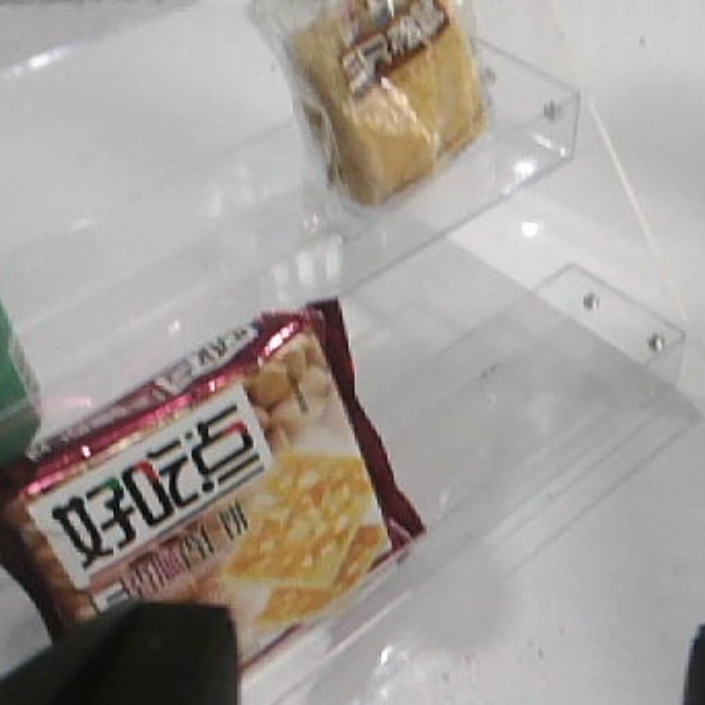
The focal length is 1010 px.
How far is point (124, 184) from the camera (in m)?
0.661
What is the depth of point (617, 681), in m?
0.413
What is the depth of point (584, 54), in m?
0.754
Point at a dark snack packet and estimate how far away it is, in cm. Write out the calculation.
Location: (231, 485)
Edges: (41, 611), (367, 421)
Size in the image = sqrt((367 - 41)^2 + (611 - 421)^2) = 377 px
Actual size ≈ 13.6 cm
Distance from the camera = focal length * actual size / size in the image = 1010 * 13.6 / 377 = 36.4 cm
